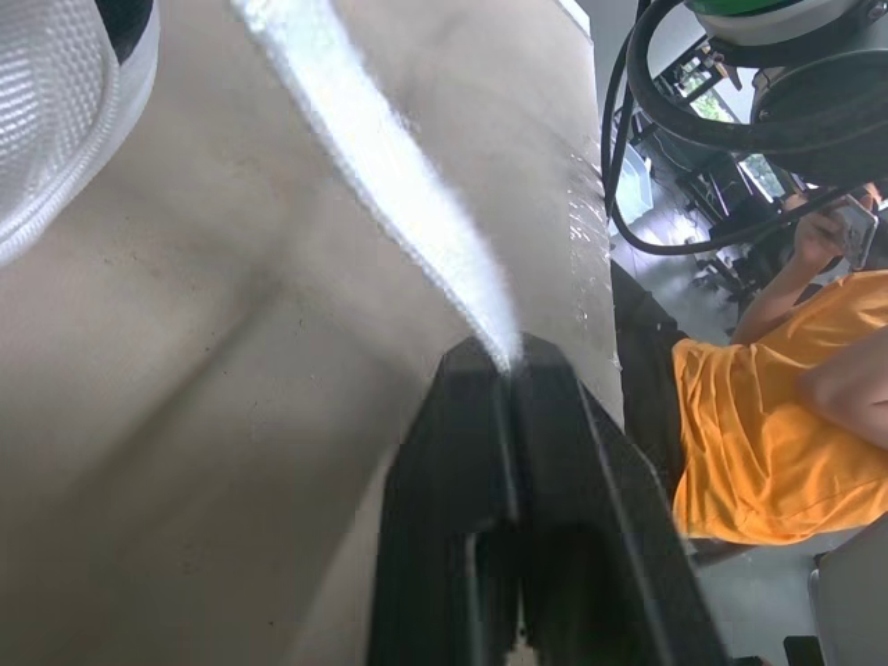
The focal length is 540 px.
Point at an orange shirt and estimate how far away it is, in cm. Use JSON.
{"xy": [774, 475], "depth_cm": 84.0}
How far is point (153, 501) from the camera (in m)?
0.084
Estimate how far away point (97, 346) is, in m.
0.090
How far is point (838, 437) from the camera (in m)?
0.820
